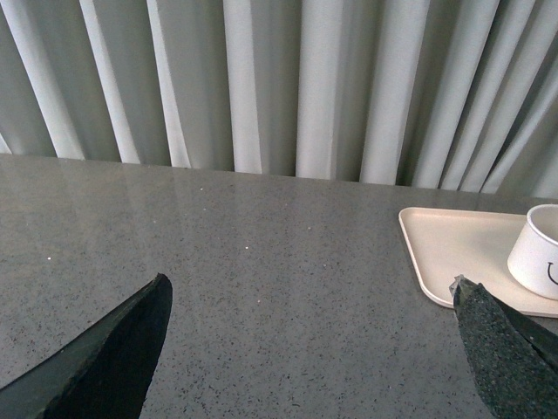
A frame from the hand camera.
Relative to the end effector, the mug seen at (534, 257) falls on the right.
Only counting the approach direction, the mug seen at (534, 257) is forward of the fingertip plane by 9.7 in.
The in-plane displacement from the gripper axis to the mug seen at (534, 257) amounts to 11.4 in to the right and 6.9 in down.
